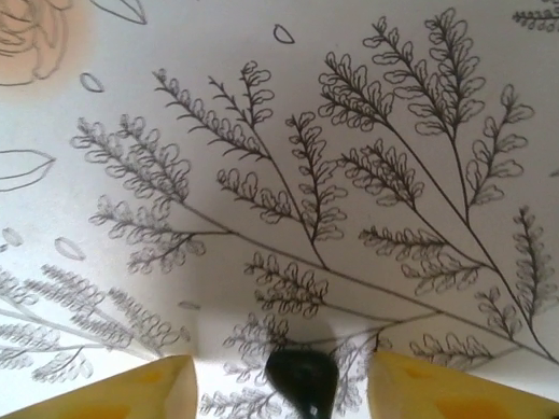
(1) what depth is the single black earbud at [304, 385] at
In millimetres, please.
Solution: Maybe 93 mm.
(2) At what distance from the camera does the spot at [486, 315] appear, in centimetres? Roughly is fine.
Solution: It's 9 cm away.
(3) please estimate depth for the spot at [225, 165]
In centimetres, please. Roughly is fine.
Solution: 8 cm from the camera.
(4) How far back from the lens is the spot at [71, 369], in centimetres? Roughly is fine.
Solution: The spot at [71, 369] sits about 10 cm away.
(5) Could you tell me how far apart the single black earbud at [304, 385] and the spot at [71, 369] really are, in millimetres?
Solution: Roughly 59 mm in a straight line.
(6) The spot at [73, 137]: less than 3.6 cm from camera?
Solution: No
